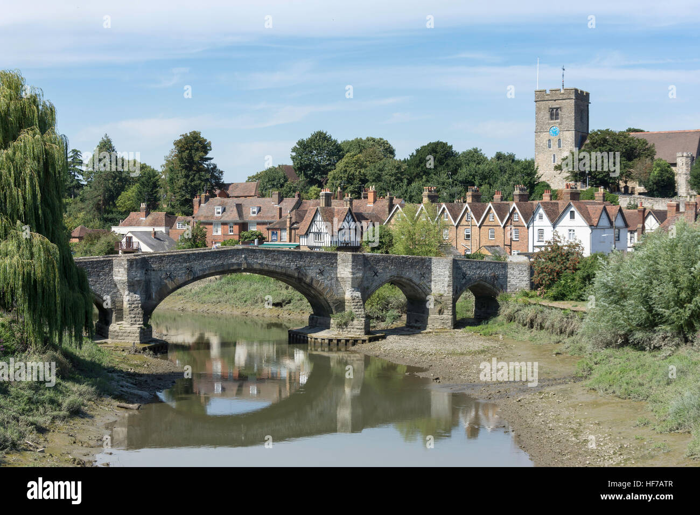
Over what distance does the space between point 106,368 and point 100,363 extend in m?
0.49

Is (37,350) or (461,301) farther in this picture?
(461,301)

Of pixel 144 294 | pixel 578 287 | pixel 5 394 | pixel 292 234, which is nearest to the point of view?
pixel 5 394

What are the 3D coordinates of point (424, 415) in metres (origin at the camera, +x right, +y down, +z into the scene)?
(2.70, 5.77, 27.55)

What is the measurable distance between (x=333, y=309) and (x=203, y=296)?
21.0 m

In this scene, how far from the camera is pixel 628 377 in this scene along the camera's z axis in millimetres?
27125

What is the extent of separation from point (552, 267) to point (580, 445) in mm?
25623

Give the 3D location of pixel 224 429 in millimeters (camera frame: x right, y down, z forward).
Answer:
(-4264, 5816, 25594)

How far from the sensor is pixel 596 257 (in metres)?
45.3

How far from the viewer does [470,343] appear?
40219mm

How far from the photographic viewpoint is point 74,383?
2500 centimetres

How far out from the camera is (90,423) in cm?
2358

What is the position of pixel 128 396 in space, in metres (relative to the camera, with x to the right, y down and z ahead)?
(-8.13, 5.11, 27.70)

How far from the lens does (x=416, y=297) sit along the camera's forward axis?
46.1m

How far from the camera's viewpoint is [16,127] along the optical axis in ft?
77.5

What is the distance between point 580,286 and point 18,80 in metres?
32.4

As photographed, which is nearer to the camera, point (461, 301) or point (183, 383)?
point (183, 383)

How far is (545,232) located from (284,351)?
93.7 feet

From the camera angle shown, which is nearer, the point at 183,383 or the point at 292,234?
the point at 183,383

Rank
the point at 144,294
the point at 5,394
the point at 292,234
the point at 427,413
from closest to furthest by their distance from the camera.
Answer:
the point at 5,394
the point at 427,413
the point at 144,294
the point at 292,234

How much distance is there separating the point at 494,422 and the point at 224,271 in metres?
17.7

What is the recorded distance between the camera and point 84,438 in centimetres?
2203

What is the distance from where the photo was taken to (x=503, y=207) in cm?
6266
